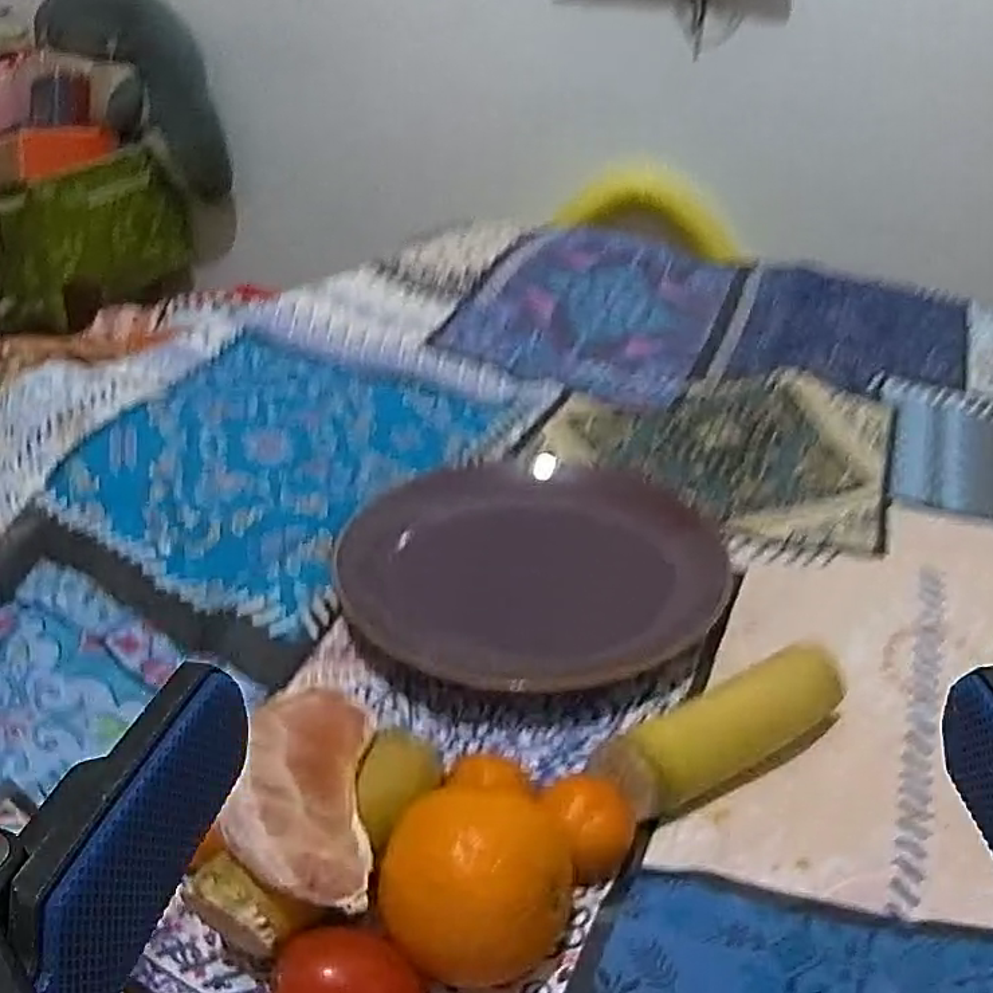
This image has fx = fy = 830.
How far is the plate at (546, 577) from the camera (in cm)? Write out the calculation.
Actual size ≈ 18.7 cm
Edge pixels: (342, 603), (724, 549)
Size in the image = √((724 - 342)² + (603 - 549)²) = 386 px
Distance = focal length · actual size / size in the image = 830 · 18.7 / 386 = 40.2 cm
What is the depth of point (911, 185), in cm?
130.8
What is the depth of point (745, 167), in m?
1.37
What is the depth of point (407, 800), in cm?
26.0
